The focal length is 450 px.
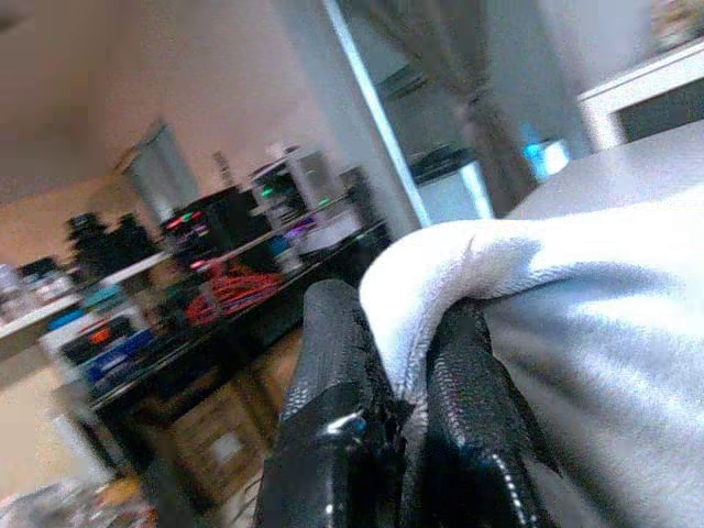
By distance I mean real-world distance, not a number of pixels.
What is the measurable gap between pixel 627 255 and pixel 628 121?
127.8 cm

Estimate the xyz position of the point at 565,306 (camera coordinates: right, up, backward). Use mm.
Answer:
(39, -8, -83)

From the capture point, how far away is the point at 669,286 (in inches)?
2.90

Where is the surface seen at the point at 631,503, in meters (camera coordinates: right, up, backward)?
(0.042, -0.036, -0.067)

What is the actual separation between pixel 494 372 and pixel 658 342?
0.098 feet

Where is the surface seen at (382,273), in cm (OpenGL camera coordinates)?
(0.5, -0.2, -8.0)

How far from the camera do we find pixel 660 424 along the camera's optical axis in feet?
0.223

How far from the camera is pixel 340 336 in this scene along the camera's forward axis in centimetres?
6.9

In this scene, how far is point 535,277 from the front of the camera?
0.273 feet

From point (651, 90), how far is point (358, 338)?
129.9 cm

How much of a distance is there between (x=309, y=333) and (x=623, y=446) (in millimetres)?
53

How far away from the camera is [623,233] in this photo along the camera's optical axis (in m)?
0.081

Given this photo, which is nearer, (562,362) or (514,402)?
(514,402)

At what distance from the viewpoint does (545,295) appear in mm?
85

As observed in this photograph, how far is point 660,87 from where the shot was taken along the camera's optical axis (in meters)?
1.056

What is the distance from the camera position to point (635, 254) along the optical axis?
0.253 ft

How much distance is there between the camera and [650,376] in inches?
2.78

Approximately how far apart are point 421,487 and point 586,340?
40 millimetres
